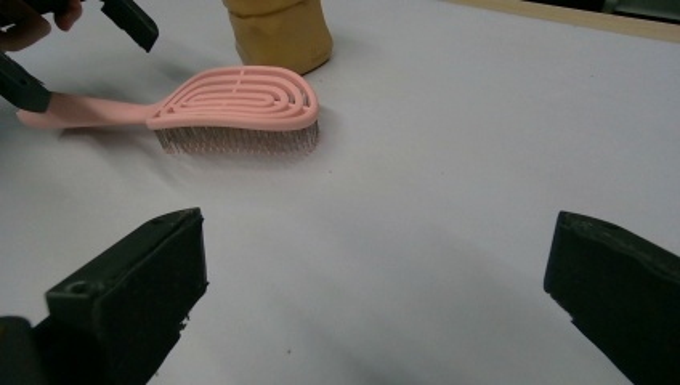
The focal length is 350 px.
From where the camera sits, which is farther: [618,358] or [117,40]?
[117,40]

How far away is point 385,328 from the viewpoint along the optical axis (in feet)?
0.507

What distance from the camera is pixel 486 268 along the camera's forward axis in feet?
0.553

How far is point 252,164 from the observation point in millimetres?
237

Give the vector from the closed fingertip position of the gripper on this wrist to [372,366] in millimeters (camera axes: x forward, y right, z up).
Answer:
(32, 5, -66)

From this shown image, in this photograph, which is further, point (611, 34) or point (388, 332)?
point (611, 34)

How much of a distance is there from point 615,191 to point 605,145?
4.0 centimetres

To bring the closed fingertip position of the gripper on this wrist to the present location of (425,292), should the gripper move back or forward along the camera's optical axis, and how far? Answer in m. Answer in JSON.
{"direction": "forward", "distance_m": 0.051}

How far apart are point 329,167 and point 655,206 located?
0.590 ft

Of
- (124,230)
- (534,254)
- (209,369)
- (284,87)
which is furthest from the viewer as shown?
(284,87)

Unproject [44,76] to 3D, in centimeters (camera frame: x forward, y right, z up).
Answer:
(36.2, -30.9, 12.2)

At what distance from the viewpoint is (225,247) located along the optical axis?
0.635ft

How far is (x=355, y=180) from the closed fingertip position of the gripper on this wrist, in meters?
0.106

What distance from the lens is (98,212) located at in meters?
0.222

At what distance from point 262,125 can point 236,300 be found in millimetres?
102

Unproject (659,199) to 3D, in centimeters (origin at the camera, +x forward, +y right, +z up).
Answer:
(18.4, 17.0, -0.4)

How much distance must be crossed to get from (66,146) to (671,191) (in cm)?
40.7

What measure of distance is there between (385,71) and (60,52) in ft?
1.250

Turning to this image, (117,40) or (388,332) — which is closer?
(388,332)

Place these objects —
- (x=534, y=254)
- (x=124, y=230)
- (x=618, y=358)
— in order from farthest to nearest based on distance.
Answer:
(x=124, y=230) > (x=534, y=254) > (x=618, y=358)

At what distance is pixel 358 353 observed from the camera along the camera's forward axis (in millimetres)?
149

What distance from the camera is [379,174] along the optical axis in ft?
0.719

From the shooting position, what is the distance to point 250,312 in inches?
6.55

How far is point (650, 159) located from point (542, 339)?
0.140 m

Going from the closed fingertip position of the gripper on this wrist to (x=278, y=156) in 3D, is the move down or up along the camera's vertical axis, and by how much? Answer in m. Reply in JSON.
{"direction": "up", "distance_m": 0.031}

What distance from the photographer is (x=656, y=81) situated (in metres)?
0.255

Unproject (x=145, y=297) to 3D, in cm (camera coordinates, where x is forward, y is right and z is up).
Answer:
(6.3, -3.5, -1.9)
